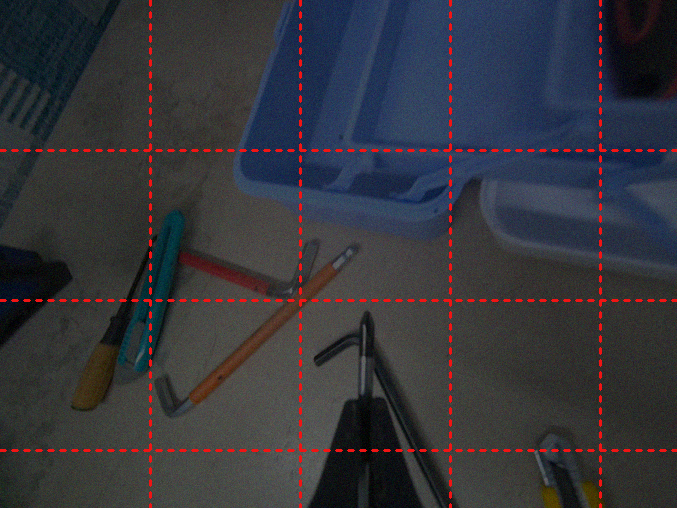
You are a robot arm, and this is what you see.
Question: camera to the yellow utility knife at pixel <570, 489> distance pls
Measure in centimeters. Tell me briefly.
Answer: 14.9 cm or so.

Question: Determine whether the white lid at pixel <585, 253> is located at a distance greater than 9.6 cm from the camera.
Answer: yes

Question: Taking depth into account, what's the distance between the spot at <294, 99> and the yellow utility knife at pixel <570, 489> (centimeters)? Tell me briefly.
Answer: ~30.5 cm

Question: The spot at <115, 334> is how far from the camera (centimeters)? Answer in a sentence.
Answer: That's 30.3 cm.

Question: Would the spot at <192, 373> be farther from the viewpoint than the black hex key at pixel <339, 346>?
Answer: yes

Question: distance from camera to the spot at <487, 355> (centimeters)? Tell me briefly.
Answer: Looks like 18.8 cm.

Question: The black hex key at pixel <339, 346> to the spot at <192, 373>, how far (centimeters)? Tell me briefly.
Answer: Roughly 14.2 cm.

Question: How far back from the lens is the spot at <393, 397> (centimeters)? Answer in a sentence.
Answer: It's roughly 20.1 cm from the lens.

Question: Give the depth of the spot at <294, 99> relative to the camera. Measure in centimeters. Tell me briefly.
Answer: Depth: 24.8 cm.

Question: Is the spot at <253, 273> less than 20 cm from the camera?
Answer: no

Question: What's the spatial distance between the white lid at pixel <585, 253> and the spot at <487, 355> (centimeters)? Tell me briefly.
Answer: Somewhere around 8.6 cm.

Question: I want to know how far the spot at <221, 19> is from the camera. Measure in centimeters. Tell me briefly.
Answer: 39.8 cm from the camera.

